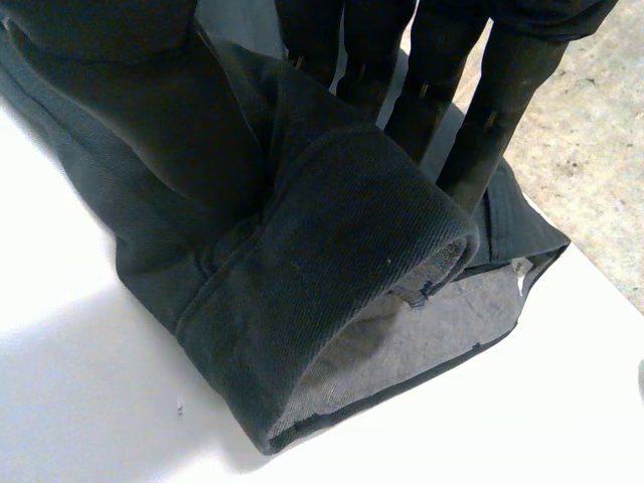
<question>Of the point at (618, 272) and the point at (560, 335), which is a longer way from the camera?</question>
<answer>the point at (618, 272)</answer>
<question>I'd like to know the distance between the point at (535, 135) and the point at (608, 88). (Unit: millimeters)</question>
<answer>104 mm</answer>
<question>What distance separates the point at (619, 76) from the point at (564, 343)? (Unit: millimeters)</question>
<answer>447 mm</answer>
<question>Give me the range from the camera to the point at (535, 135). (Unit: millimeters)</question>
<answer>609 mm</answer>
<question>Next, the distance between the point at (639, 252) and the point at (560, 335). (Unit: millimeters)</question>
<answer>365 mm</answer>
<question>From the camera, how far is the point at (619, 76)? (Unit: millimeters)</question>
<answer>538 mm</answer>
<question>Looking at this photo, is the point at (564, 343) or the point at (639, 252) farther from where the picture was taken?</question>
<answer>the point at (639, 252)</answer>
